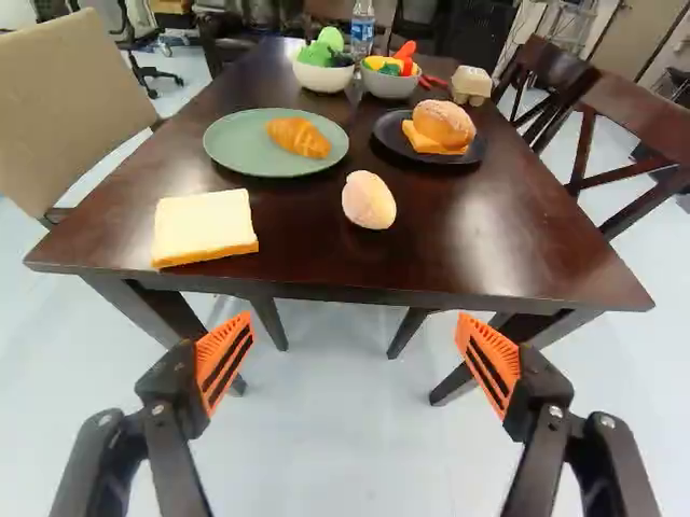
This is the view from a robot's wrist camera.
Which side of the croissant, left or right, should a spoon go if it must sit between the croissant and the round bun in the picture?
right

A box must be placed so both the round bun and the croissant are to its left in the image. Which one should it sit just beside, the croissant or the round bun?
the round bun

